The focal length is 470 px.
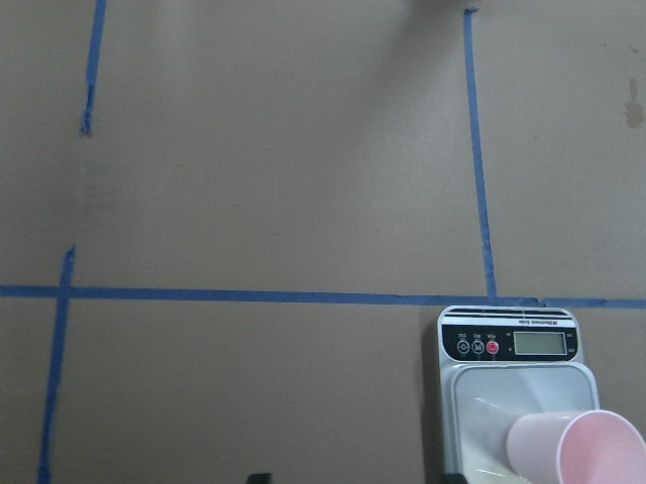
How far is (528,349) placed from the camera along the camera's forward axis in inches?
17.66

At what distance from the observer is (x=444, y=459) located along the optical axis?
1.411ft

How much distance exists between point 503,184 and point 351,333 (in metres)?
0.23

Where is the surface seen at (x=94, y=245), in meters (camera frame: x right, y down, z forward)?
(-0.206, 0.001, 0.422)

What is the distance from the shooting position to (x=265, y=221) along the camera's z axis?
0.46m

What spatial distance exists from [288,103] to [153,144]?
0.14 metres

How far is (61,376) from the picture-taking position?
0.39 meters

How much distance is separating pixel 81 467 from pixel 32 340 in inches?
4.44

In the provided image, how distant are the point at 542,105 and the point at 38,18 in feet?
1.78

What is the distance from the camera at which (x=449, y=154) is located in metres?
0.51

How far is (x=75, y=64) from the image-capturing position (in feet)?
1.50

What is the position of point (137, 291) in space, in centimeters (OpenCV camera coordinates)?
(-16.6, 4.2, 41.9)

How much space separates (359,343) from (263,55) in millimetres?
313

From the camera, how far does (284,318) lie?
1.431ft

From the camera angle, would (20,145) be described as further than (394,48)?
No

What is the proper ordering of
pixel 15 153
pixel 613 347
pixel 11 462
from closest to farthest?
pixel 11 462, pixel 15 153, pixel 613 347

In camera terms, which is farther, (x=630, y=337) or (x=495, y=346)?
(x=630, y=337)

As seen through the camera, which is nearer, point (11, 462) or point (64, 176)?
point (11, 462)

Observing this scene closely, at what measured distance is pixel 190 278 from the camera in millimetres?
430

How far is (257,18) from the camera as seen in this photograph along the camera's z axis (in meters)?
0.51

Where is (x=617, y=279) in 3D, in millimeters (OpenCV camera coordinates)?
(317, 38, 506)

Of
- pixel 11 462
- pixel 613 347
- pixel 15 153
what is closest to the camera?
pixel 11 462

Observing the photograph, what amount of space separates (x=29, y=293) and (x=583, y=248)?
0.55 metres
